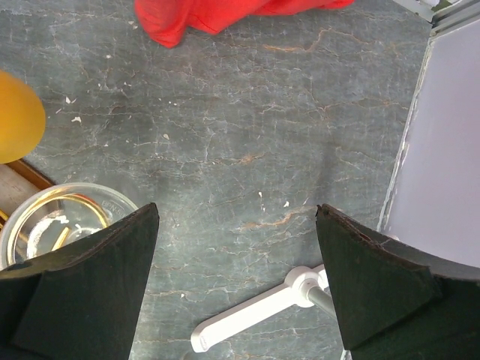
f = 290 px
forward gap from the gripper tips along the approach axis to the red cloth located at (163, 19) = 258 mm.
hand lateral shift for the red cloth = 80 mm to the left.
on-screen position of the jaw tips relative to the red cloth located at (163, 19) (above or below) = Below.
